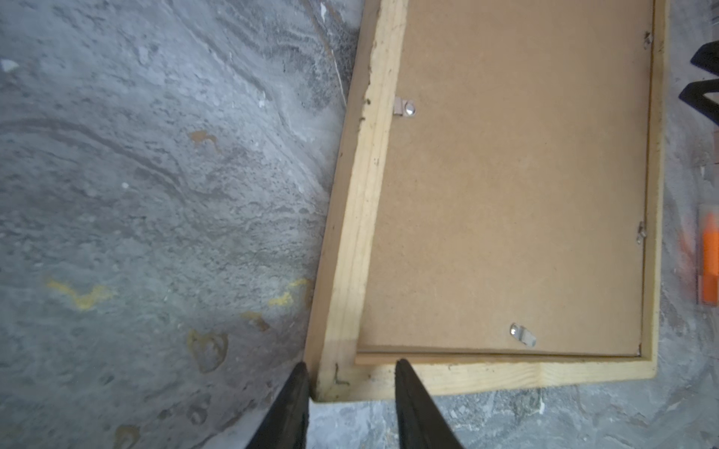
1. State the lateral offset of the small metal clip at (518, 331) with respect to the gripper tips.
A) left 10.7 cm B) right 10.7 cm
B) right 10.7 cm
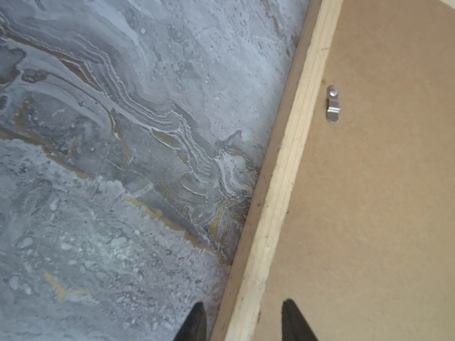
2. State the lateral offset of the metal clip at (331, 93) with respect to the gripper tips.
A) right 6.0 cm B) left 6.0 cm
A) right 6.0 cm
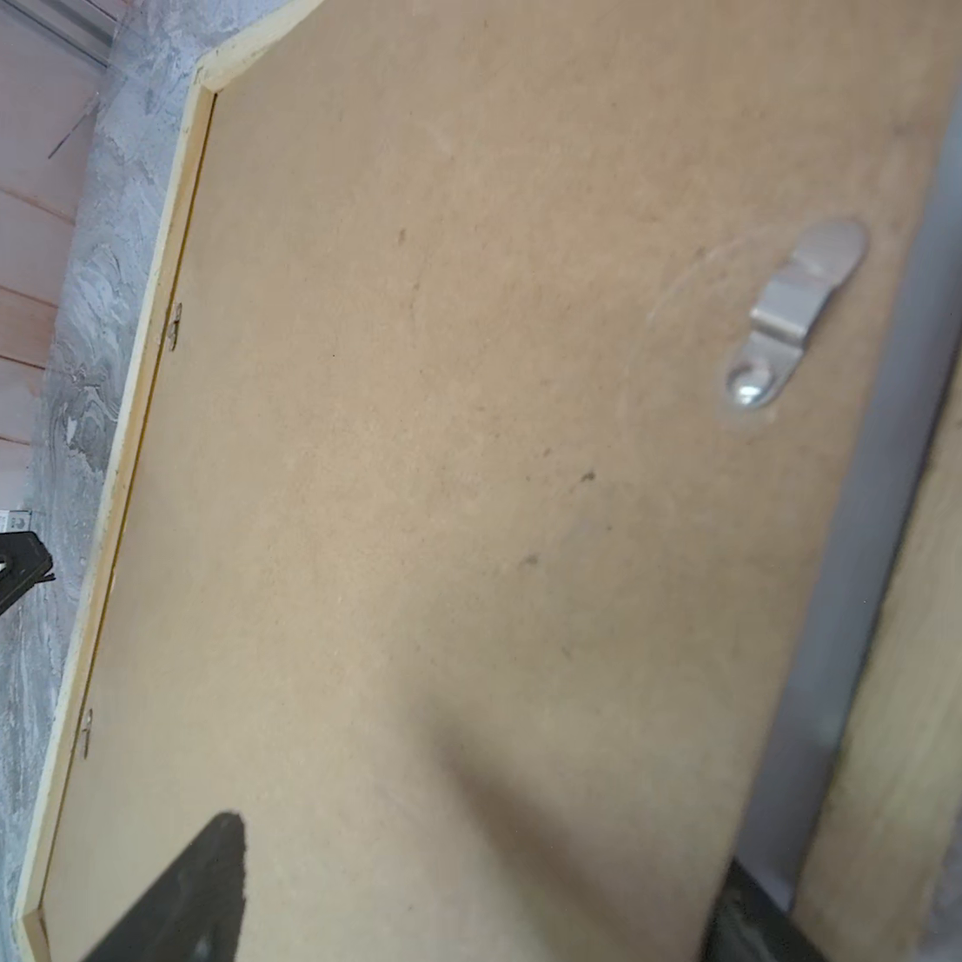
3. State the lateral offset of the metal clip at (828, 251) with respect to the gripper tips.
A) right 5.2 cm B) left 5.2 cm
A) right 5.2 cm
